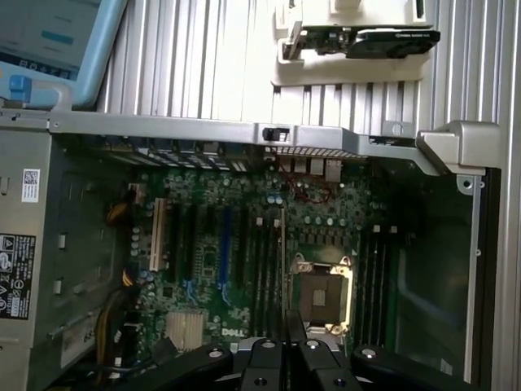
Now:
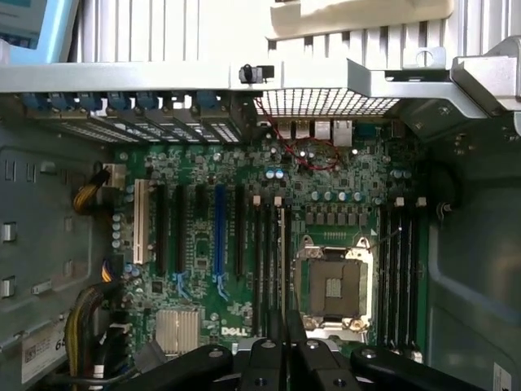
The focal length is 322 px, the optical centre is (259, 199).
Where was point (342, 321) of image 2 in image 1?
[325, 326]
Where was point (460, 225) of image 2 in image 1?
[422, 250]
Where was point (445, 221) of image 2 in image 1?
[411, 247]
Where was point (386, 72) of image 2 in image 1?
[369, 136]
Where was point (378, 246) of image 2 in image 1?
[358, 264]
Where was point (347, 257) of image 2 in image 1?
[331, 272]
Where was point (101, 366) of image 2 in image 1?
[119, 358]
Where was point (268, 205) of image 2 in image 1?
[268, 226]
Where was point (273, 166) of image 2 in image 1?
[273, 193]
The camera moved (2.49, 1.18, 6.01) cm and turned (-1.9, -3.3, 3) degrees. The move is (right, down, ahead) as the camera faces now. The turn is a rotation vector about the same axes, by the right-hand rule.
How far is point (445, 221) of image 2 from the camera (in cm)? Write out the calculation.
Match in image 1: (411, 247)
Lens distortion: small
Without the rotation = (411, 247) rotated by (1.9, 3.3, -3) degrees = (436, 229)
Disparity in x = 436 - 445 = -9 px, too small to triangulate
Depth: about 29.2 cm
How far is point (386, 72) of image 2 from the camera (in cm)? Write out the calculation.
Match in image 1: (369, 136)
Lens distortion: small
Without the rotation = (369, 136) rotated by (1.9, 3.3, -3) degrees = (387, 117)
Disparity in y = 117 - 72 = 45 px
Pixels from centre = 117 - 199 = -82 px
Depth = (focal length * move down - pixels from centre * move ahead) / disparity = (322 * 1.18 - (-82) * 6.01) / 45 = (379.96 - (-492.82)) / 45 = 872.78 / 45 = 19.4 cm
